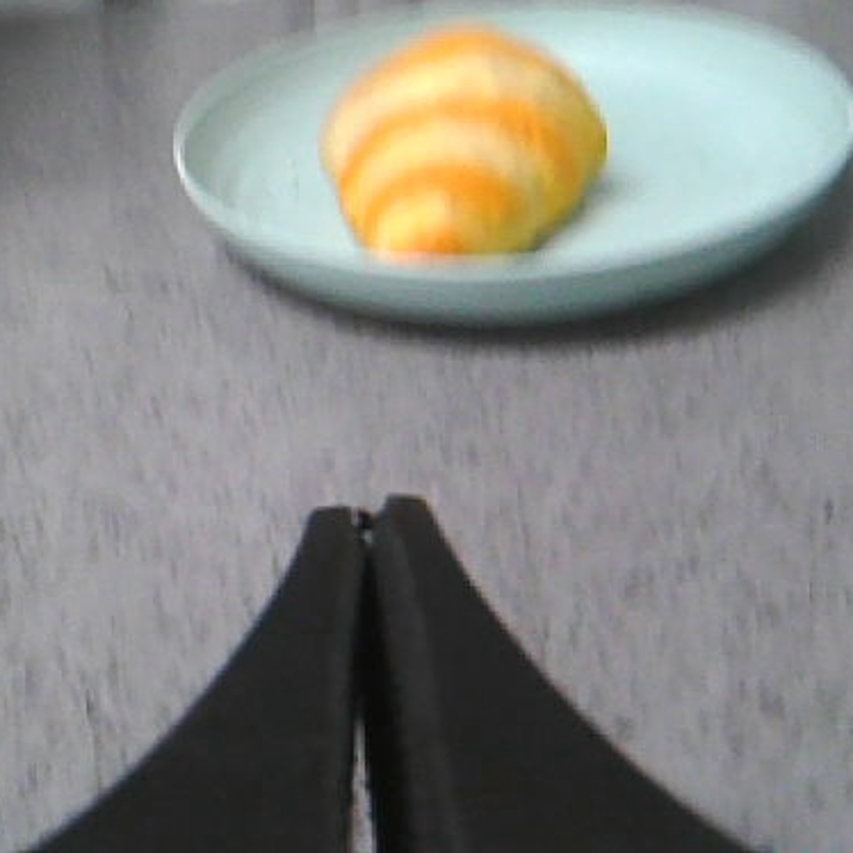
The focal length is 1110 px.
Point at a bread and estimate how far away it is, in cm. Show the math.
Pixel: (466, 142)
Endpoints: (340, 210), (583, 89)
Span in the image = sqrt((583 - 340)^2 + (210 - 89)^2) = 271 px
Actual span ≈ 7.6 cm
Depth = focal length * actual span / span in the image = 1110 * 7.6 / 271 = 31.1 cm
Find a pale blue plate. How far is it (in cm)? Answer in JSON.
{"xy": [735, 101], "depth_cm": 36.6}
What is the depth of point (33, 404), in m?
0.275
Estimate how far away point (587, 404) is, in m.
0.255
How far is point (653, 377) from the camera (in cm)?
26.2
